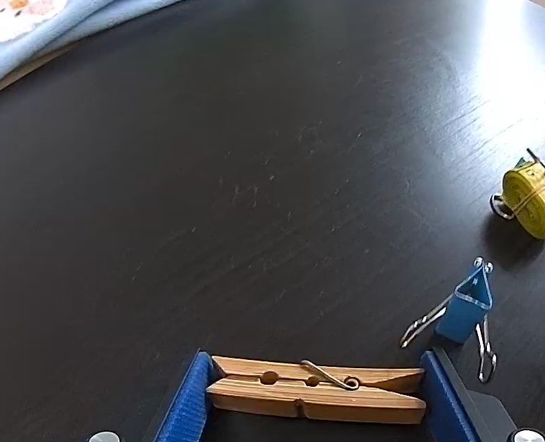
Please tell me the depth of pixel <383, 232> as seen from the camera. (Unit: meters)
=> Approx. 0.152 m
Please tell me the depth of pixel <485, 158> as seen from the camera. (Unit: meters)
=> Approx. 0.173 m
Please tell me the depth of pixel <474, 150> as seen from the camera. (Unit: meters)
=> Approx. 0.176 m
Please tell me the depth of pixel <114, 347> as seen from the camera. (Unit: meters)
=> Approx. 0.132 m
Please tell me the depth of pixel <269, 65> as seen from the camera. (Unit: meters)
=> Approx. 0.232 m
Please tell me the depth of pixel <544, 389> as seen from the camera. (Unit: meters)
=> Approx. 0.107 m
